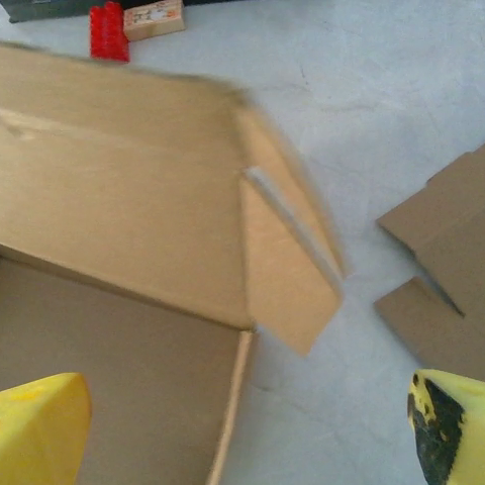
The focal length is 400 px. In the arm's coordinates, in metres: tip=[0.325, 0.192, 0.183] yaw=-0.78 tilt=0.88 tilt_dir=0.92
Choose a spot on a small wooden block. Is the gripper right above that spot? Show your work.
Small wooden block: at (153, 16)
Going straight down, the gripper lands at: (287, 407)
Error right in the image ≈ -0.109 m
Error up in the image ≈ 0.348 m
Image right, in the arm's axes = (cos(yaw), sin(yaw)) = (cos(-0.78), sin(-0.78)) = (0.711, -0.703)
Image up, in the arm's axes = (-sin(yaw), cos(yaw)) = (0.703, 0.711)
Move = error right * image right + error up * image up = -0.109 * (0.711, -0.703) + 0.348 * (0.703, 0.711) = (0.167, 0.324) m
Target = tip + move = (0.325, 0.192) + (0.167, 0.324) = (0.492, 0.516) m
Distance to move = sqrt(0.167^2 + 0.324^2) = 0.365 m
Lined up (within 0.02 m)? 0.365 >= 0.02, so no
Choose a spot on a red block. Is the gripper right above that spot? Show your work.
Red block: at (106, 30)
Going straight down, the gripper lands at: (287, 407)
Error right in the image ≈ -0.152 m
Error up in the image ≈ 0.331 m
Image right, in the arm's axes = (cos(yaw), sin(yaw)) = (cos(-0.78), sin(-0.78)) = (0.711, -0.703)
Image up, in the arm's axes = (-sin(yaw), cos(yaw)) = (0.703, 0.711)
Move = error right * image right + error up * image up = -0.152 * (0.711, -0.703) + 0.331 * (0.703, 0.711) = (0.125, 0.342) m
Target = tip + move = (0.325, 0.192) + (0.125, 0.342) = (0.450, 0.534) m
Distance to move = sqrt(0.125^2 + 0.342^2) = 0.364 m
Lined up (within 0.02 m)? 0.364 >= 0.02, so no
